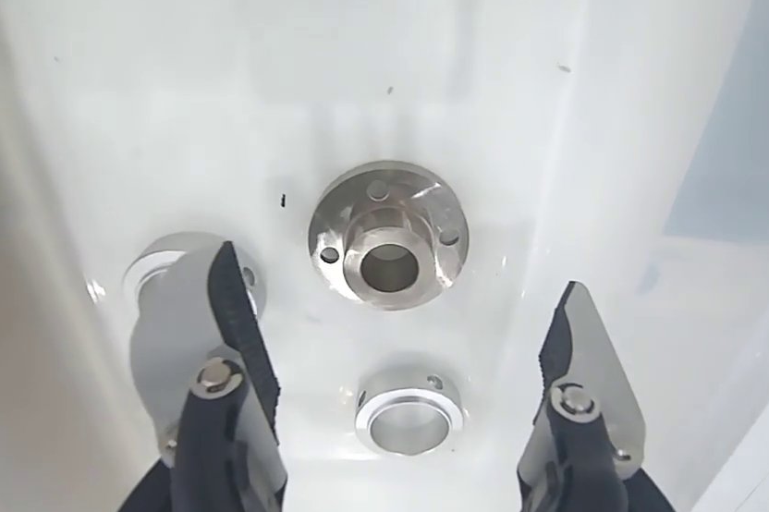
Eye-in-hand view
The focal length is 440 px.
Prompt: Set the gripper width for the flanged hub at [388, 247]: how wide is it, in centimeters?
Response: I'd estimate 5.4 cm.

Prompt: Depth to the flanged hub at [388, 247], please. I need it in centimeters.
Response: Maybe 14.4 cm.

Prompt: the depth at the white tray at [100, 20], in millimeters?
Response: The camera is 124 mm from the white tray at [100, 20].

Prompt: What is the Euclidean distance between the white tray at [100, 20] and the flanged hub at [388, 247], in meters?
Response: Roughly 0.108 m.

